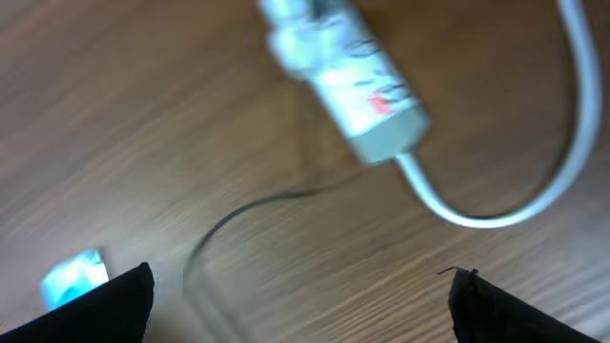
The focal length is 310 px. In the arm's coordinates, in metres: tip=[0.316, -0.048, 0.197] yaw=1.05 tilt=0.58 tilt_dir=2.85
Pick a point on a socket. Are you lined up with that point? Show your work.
Socket: pixel (348, 70)
Spot straight below the gripper: (335, 235)
Offset right in the image ≈ 0.016 m
Offset up in the image ≈ 0.155 m
Image right, in the arm's axes = (cos(yaw), sin(yaw)) = (cos(1.05), sin(1.05)) = (0.498, 0.867)
Image up, in the arm's axes = (-sin(yaw), cos(yaw)) = (-0.867, 0.498)
Move = offset right × image right + offset up × image up = 0.016 × (0.498, 0.867) + 0.155 × (-0.867, 0.498) = (-0.126, 0.091) m
Target = tip + move = (0.316, -0.048) + (-0.126, 0.091) = (0.190, 0.043) m
Distance to move = √((-0.126)² + 0.091²) = 0.155 m
Lined up (within 0.02 m)? 0.155 ≥ 0.02, so no
